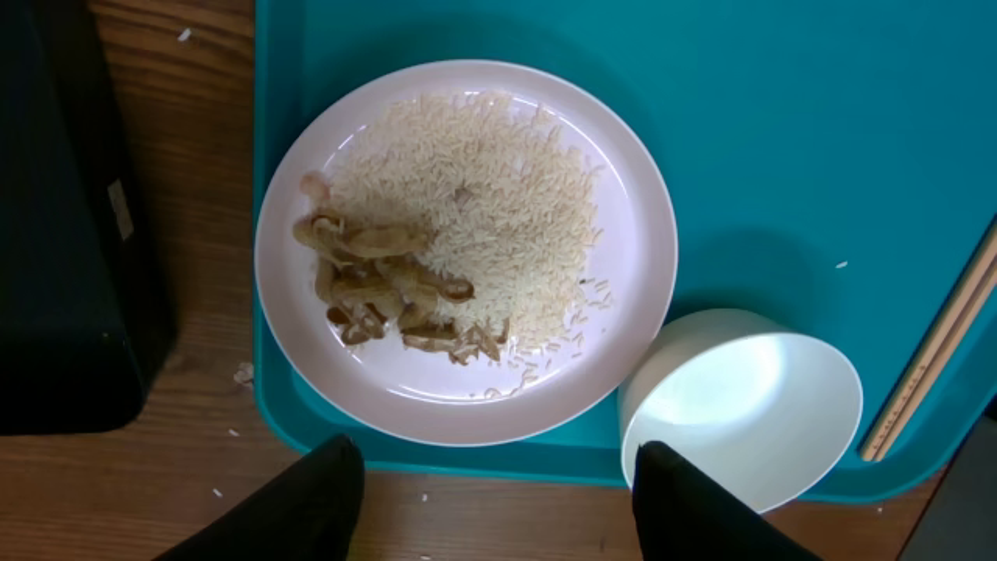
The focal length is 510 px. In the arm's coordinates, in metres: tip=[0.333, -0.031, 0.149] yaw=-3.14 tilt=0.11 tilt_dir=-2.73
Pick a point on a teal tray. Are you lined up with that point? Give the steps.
Teal tray: pixel (781, 141)
Where the gripper would land: (466, 235)
Gap right in the picture ~ 0.146 m
Gap up in the picture ~ 0.038 m
Picture right, in the arm's axes = (cos(yaw), sin(yaw)) = (cos(-3.14), sin(-3.14)) = (-1.000, -0.002)
Picture up, in the arm's axes = (-sin(yaw), cos(yaw)) = (0.002, -1.000)
Move = gap right * picture right + gap up * picture up = 0.146 * (-1.000, -0.002) + 0.038 * (0.002, -1.000) = (-0.146, -0.038) m
New position = tip + move = (0.333, -0.031) + (-0.146, -0.038) = (0.187, -0.069) m
Distance to move = sqrt((-0.146)**2 + (-0.038)**2) = 0.151 m
Lined up (within 0.02 m)? 0.151 >= 0.02, so no
